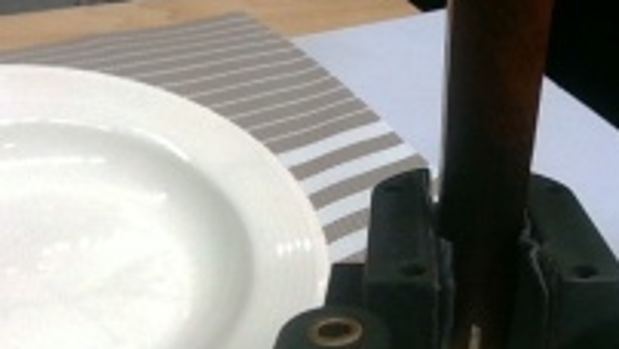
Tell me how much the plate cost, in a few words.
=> Can't tell its price
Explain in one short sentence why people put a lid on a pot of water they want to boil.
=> A lid keeps heat in, so the water boils sooner.
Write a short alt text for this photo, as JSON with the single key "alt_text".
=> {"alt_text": "A white plate on a striped mat, beside a dark gripper holding a brown rod-like object"}
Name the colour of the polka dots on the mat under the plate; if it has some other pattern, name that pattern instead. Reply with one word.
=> Stripes
Tell me which of the point at 497,68 and the point at 96,335 is more distant from the lens.
=> It would be the point at 96,335.
